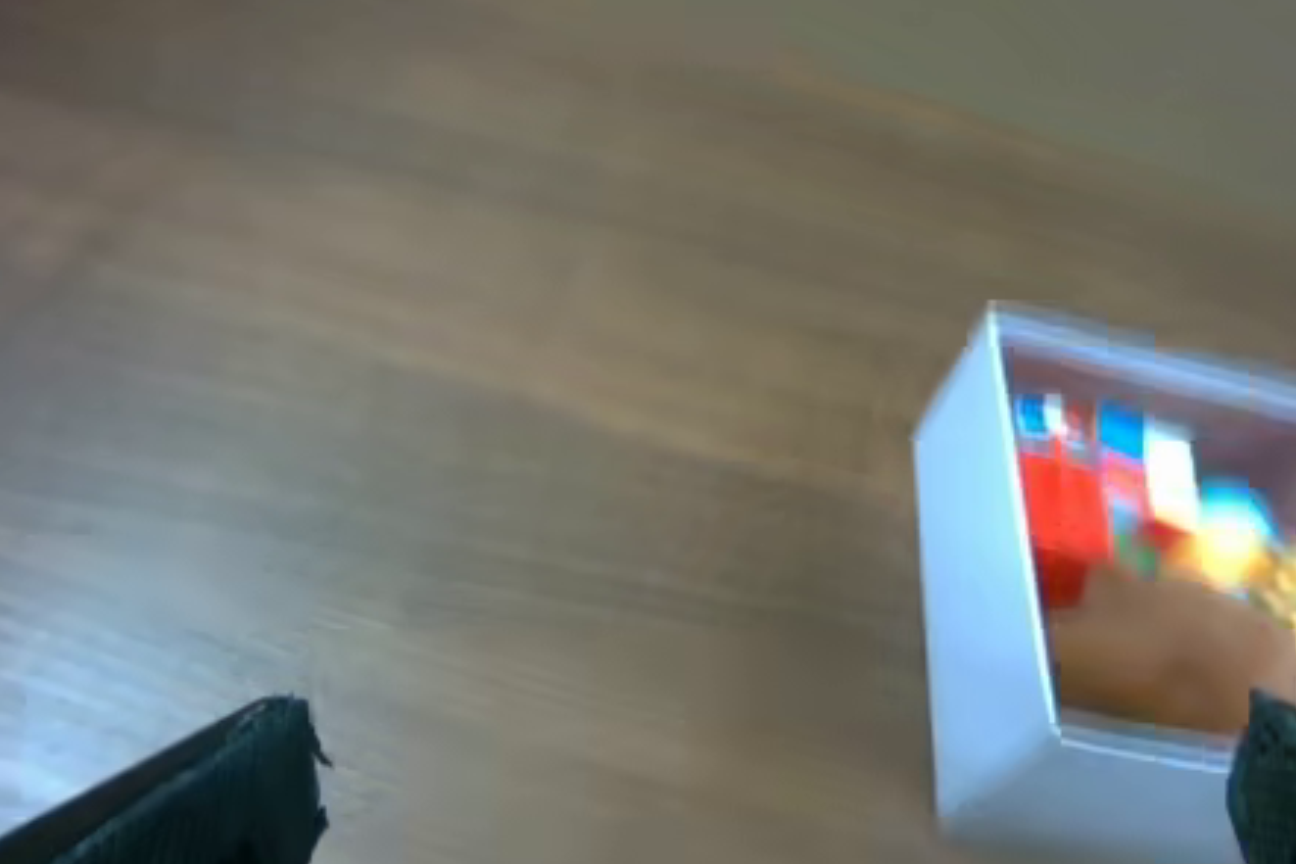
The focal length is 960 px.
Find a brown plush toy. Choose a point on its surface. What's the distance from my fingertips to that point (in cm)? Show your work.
Where the fingertips would meet: pixel (770, 745), depth: about 9.5 cm
Brown plush toy: pixel (1162, 650), depth: about 35.4 cm
Forward = object depth - fingertip depth = 35.4 - 9.5 = 25.9 cm
Right of the fingertips: about 14.3 cm
Down from the fingertips: about 5.7 cm
Straight-line distance = sqrt(forward^2 + right^2 + down^2) = sqrt(25.9^2 + 14.3^2 + 5.7^2) = 30.1 cm
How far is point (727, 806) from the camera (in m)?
0.341
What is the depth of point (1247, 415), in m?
0.456
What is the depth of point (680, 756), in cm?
34.8
